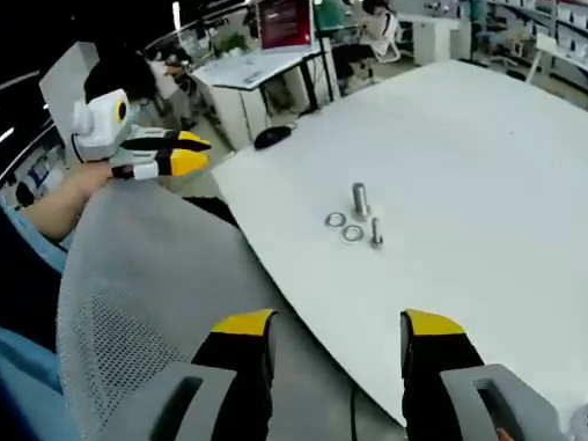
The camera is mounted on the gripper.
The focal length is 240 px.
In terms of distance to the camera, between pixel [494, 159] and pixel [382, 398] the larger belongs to pixel [494, 159].
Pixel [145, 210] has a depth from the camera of 11.8 inches.
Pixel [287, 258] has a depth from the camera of 15.4 inches.
